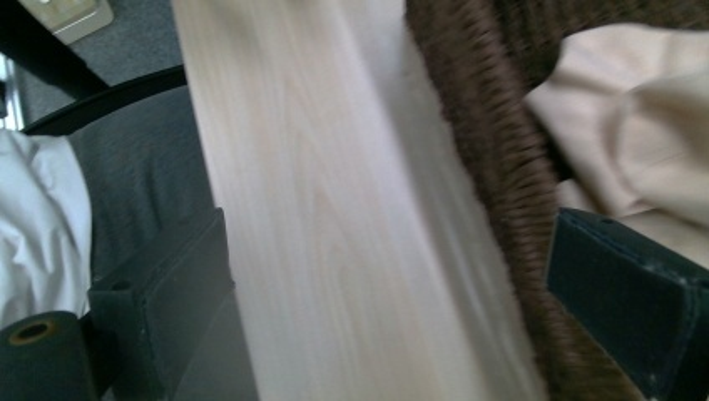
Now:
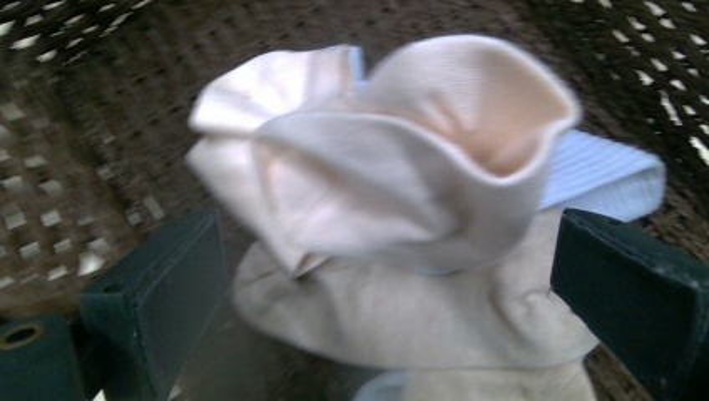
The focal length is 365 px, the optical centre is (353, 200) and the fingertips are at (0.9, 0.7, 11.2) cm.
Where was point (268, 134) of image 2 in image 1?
[653, 89]
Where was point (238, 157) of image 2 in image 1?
[585, 106]
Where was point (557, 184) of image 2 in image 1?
out of view
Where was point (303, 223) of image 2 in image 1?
[644, 173]
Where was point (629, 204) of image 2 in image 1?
out of view
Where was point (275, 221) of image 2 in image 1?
[613, 165]
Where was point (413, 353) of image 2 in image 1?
out of view
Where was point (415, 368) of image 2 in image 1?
out of view
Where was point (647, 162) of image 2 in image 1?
out of view
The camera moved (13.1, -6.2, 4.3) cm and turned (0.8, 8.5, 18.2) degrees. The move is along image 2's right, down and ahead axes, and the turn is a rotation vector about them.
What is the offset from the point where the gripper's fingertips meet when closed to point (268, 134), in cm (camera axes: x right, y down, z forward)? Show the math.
In image 1: (653, 89)
Lens distortion: small
With the camera's turn undone = (653, 89) rotated by (-0.8, -8.5, -18.2) degrees = (529, 33)
Parallax in x = 529 - 268 = 261 px
Pixels from centre = 529 - 353 = 176 px
Depth = (focal length * move right - pixels from centre * move ahead) / parallax = (365 * 13.1 - 176 * 4.3) / 261 = (4781.5 - 756.8) / 261 = 4024.7 / 261 = 15.4 cm
Right of the camera = (x - centre x) * depth / focal length = (268 - 353) * 15.4 / 365 = -3.6 cm
Down from the camera = (y - centre y) * depth / focal length = (134 - 200) * 15.4 / 365 = -2.8 cm
From the fingertips = (right, down, depth) - fingertips = (-3.6, -2.8, 15.4) - (0.9, 0.7, 11.2) = (-4.5, -3.5, 4.2) cm
Would the fingertips close on that exact spot? no
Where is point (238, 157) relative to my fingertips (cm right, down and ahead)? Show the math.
In image 1: (585, 106)
Lens distortion: small
With the camera's turn undone = (585, 106) rotated by (-0.8, -8.5, -18.2) degrees = (479, 63)
Parallax in x = 479 - 238 = 241 px
Pixels from centre = 479 - 353 = 126 px
Depth = (focal length * move right - pixels from centre * move ahead) / parallax = (365 * 13.1 - 126 * 4.3) / 241 = (4781.5 - 541.8) / 241 = 4239.7 / 241 = 17.6 cm
Right of the camera = (x - centre x) * depth / focal length = (238 - 353) * 17.6 / 365 = -5.5 cm
Down from the camera = (y - centre y) * depth / focal length = (157 - 200) * 17.6 / 365 = -2.1 cm
From the fingertips = (right, down, depth) - fingertips = (-5.5, -2.1, 17.6) - (0.9, 0.7, 11.2) = (-6.4, -2.8, 6.4) cm
Would the fingertips close on that exact spot? no
